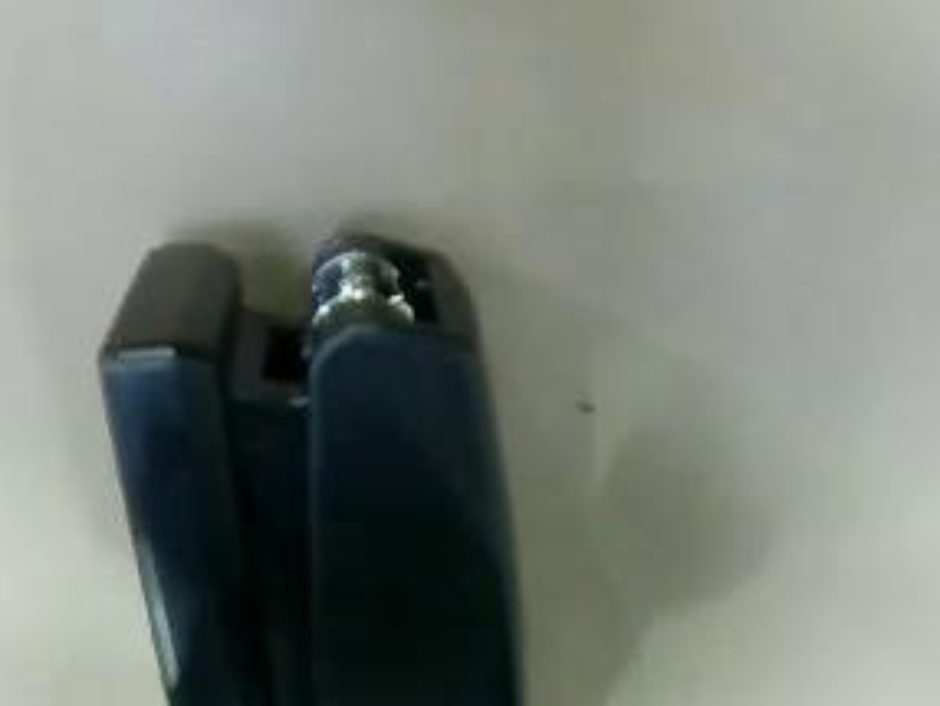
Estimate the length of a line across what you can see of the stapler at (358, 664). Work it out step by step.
Actual size ≈ 3.4 cm
Edge pixels: (170, 702), (518, 633)
Size in pixels = sqrt((518 - 170)^2 + (702 - 633)^2) = 355 px
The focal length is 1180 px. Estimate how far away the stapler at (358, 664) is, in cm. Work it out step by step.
Distance = focal length * actual size / size in pixels = 1180 * 3.4 / 355 = 11.3 cm
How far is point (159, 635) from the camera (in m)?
0.109
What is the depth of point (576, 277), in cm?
13.1
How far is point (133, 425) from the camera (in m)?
0.099
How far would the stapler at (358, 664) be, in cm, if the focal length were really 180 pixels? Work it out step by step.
Distance = focal length * actual size / size in pixels = 180 * 3.4 / 355 = 1.7 cm
